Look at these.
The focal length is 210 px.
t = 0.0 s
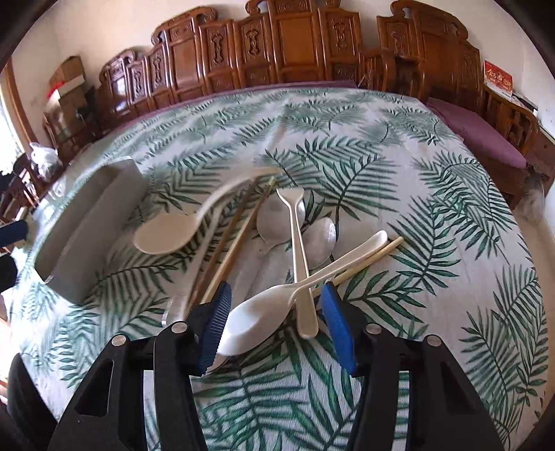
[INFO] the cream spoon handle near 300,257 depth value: 15 centimeters
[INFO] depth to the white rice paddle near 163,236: 18 centimeters
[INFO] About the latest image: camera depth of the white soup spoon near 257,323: 12 centimeters
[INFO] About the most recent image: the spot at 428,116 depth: 33 centimeters
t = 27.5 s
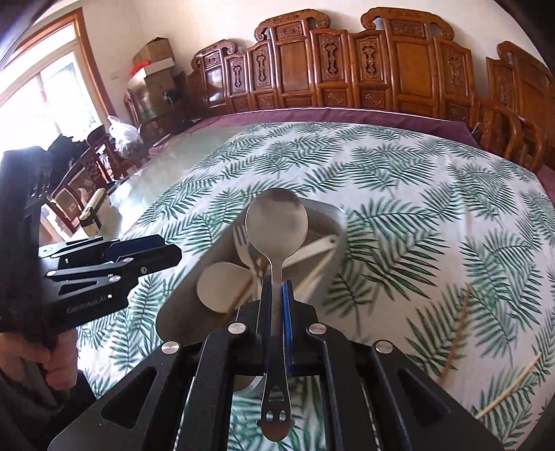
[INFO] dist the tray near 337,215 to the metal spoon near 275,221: 10 centimeters
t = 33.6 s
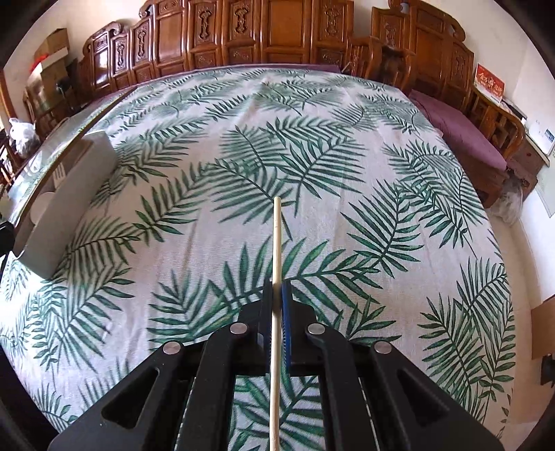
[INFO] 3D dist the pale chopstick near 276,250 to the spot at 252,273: 3 centimeters
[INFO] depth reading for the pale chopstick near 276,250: 14 centimeters
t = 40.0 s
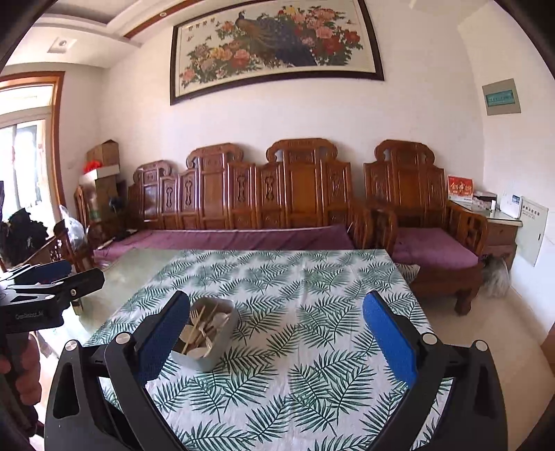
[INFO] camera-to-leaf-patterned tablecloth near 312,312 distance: 56 centimeters
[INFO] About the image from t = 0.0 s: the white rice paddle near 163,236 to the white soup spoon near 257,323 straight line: 13 centimeters
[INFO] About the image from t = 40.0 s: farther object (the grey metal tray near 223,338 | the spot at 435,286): The spot at 435,286
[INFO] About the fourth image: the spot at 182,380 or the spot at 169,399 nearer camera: The spot at 169,399
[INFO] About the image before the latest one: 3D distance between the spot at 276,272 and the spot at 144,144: 28 centimeters
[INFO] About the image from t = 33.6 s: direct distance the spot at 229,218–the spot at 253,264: 5 centimeters
